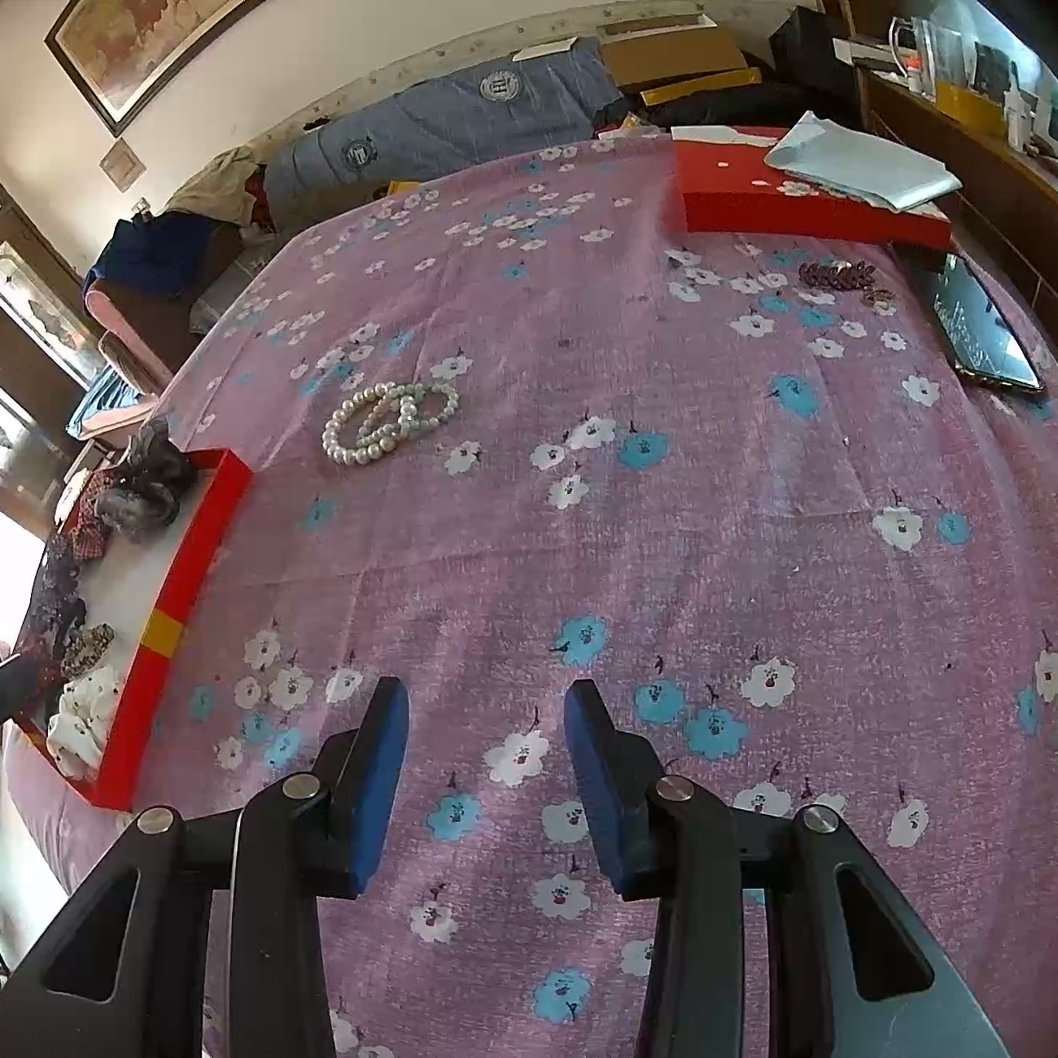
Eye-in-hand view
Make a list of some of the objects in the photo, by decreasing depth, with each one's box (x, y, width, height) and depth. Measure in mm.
pearl bracelet: [322, 383, 137, 83]; 304 mm
red box: [674, 127, 277, 124]; 267 mm
red box: [67, 449, 185, 361]; 225 mm

